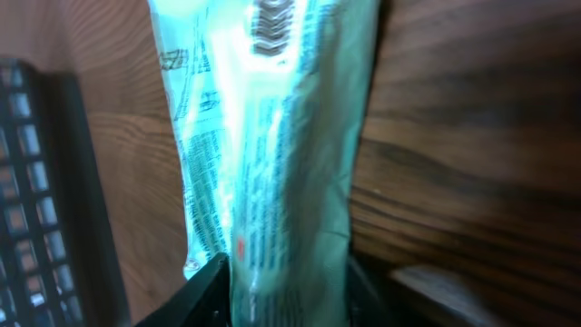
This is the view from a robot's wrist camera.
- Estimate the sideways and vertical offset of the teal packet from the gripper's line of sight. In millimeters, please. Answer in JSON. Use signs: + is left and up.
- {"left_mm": 5, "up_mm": 64}
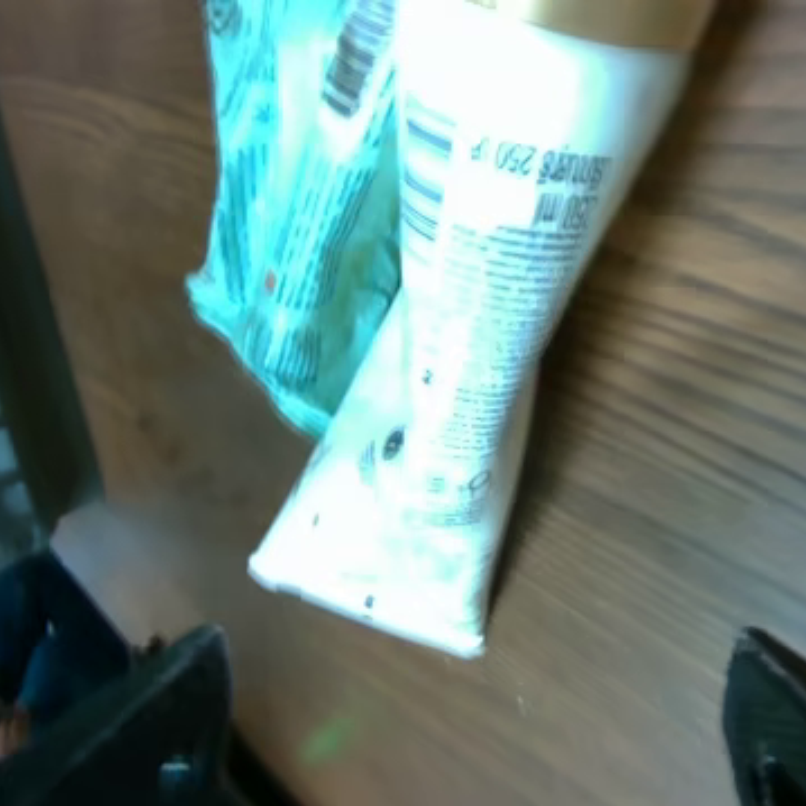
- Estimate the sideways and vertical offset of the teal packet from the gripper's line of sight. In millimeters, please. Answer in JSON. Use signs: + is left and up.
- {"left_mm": 45, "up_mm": 22}
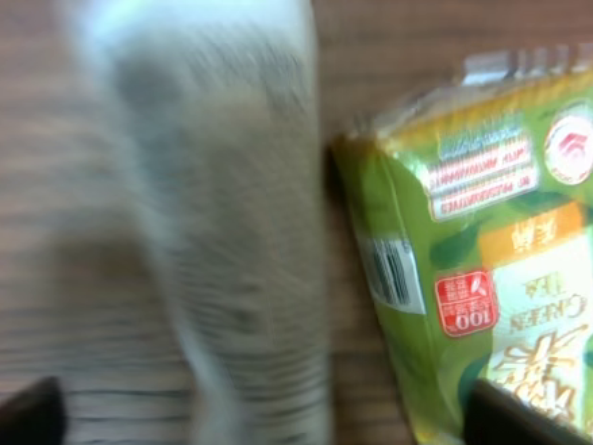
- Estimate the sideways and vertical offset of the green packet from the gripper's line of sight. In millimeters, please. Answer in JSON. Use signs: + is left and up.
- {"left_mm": -50, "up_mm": 44}
